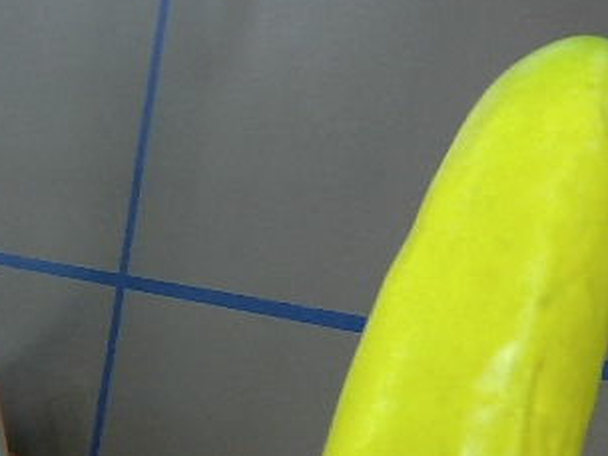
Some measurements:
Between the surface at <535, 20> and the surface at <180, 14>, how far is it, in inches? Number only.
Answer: 11.6
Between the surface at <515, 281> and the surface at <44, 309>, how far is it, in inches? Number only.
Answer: 26.0
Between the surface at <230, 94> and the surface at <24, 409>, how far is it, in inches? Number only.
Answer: 12.5
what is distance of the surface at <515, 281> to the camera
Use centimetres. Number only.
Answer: 13.9
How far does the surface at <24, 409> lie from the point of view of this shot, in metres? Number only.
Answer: 0.748
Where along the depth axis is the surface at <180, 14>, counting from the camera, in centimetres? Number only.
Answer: 69.0
